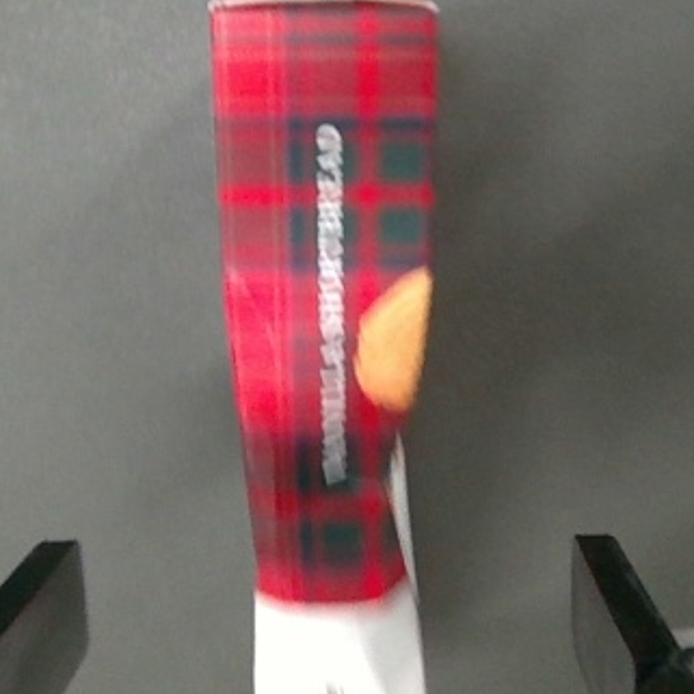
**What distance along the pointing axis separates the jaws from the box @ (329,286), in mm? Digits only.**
7

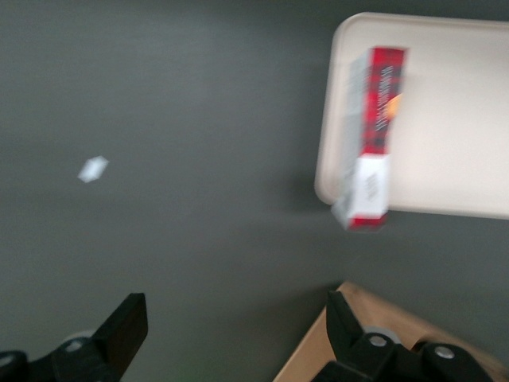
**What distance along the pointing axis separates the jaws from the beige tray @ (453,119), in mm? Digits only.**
309

